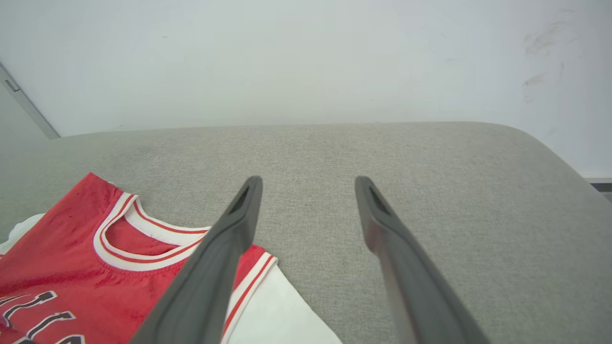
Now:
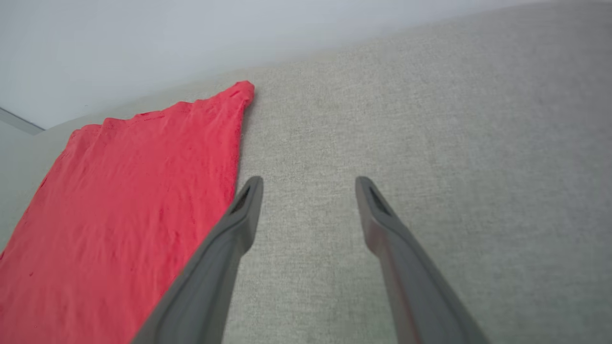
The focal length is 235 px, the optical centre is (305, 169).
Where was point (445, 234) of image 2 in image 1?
[424, 214]
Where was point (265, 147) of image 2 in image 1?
[307, 163]
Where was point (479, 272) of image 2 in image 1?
[444, 233]
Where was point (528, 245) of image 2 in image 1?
[470, 223]
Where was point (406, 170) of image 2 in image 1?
[399, 184]
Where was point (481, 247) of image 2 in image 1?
[444, 221]
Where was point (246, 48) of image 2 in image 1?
[279, 115]
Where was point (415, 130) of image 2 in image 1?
[404, 166]
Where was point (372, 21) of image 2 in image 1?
[370, 118]
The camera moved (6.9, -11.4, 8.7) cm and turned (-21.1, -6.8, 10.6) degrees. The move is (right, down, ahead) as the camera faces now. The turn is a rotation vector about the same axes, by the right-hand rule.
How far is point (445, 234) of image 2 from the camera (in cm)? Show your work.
In image 1: (424, 214)
Lens distortion: small
With the camera's turn undone = (424, 214) rotated by (21.1, 6.8, -10.6) degrees = (462, 99)
Disparity in y = 99 - 234 = -135 px
Pixels from centre = 99 - 169 = -70 px
Depth = (focal length * move down - pixels from centre * move ahead) / disparity = (235 * (-11.4) - (-70) * 8.7) / (-135) = (-2679 - (-609)) / (-135) = -2070 / (-135) = 15.3 cm
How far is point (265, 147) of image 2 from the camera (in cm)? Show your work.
In image 1: (307, 163)
Lens distortion: small
With the camera's turn undone = (307, 163) rotated by (21.1, 6.8, -10.6) degrees = (327, 68)
Disparity in y = 68 - 147 = -79 px
Pixels from centre = 68 - 169 = -101 px
Depth = (focal length * move down - pixels from centre * move ahead) / disparity = (235 * (-11.4) - (-101) * 8.7) / (-79) = (-2679 - (-878.7)) / (-79) = -1800.3 / (-79) = 22.8 cm
